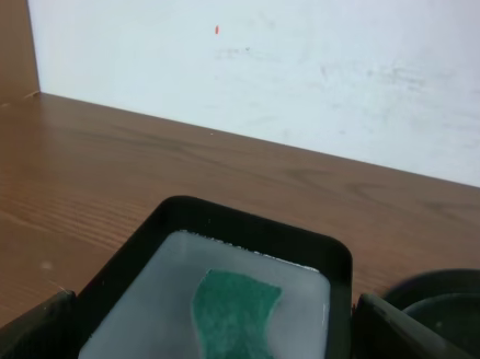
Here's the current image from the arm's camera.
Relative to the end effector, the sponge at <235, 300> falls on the right.
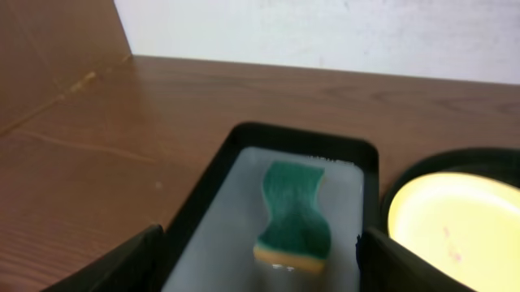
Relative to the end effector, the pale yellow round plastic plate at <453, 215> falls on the right.
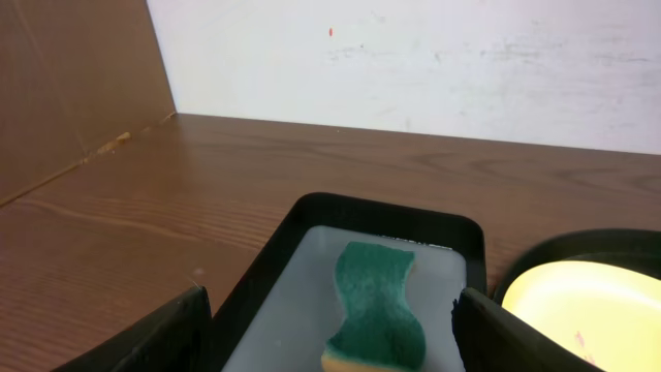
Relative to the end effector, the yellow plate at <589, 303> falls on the right.
